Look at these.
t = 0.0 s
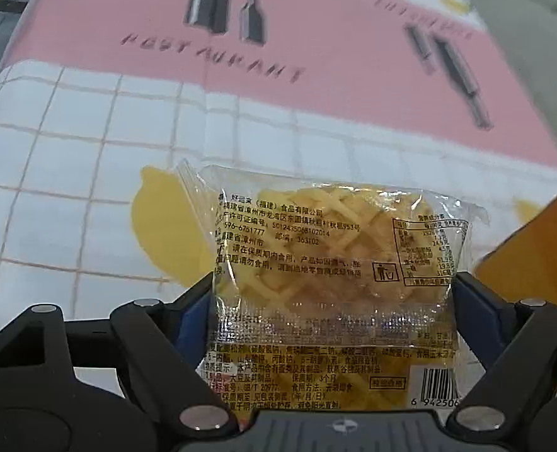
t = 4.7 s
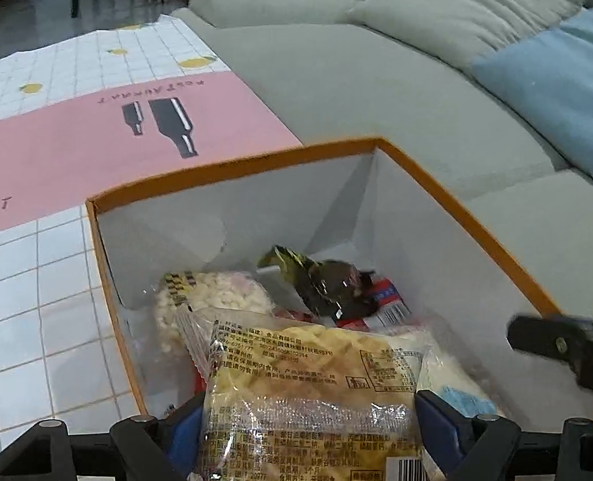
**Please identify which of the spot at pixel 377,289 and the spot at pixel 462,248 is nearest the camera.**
The spot at pixel 462,248.

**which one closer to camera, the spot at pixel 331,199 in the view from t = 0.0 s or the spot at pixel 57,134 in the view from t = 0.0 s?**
The spot at pixel 331,199 in the view from t = 0.0 s.

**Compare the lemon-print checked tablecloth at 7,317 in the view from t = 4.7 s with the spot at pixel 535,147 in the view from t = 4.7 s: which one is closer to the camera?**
The lemon-print checked tablecloth at 7,317 in the view from t = 4.7 s.

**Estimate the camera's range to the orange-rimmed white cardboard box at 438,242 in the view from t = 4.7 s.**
278 millimetres.

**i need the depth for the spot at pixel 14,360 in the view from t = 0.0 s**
83 millimetres.

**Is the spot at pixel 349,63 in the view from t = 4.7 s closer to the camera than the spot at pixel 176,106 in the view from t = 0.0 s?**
No.

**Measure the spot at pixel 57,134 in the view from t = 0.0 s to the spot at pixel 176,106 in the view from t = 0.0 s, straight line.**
92 millimetres.

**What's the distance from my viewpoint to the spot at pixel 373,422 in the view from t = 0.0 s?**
64 millimetres.

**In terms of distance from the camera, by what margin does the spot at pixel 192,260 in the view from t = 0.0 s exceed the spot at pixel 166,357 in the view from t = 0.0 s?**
191 millimetres.

